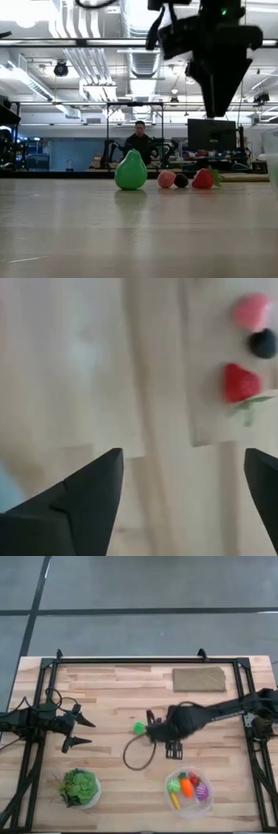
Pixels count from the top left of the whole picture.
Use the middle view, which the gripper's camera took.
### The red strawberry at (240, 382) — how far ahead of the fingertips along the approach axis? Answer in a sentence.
The fingertips would draw even with the red strawberry at (240, 382) after a forward move of 4.6 in.

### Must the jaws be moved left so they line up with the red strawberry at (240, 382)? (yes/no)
No

